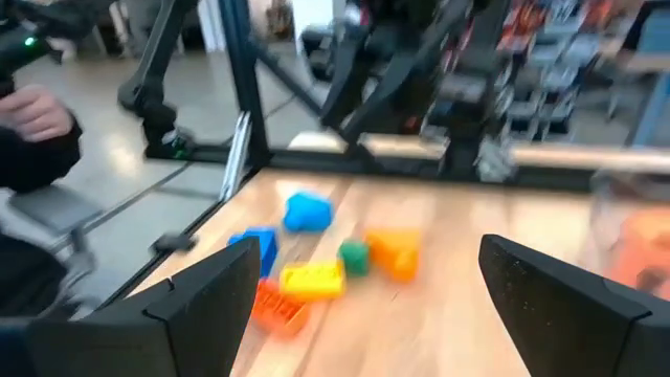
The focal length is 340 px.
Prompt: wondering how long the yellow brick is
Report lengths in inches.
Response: 2.7

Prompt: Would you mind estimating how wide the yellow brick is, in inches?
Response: 1.5

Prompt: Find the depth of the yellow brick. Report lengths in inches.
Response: 13.9

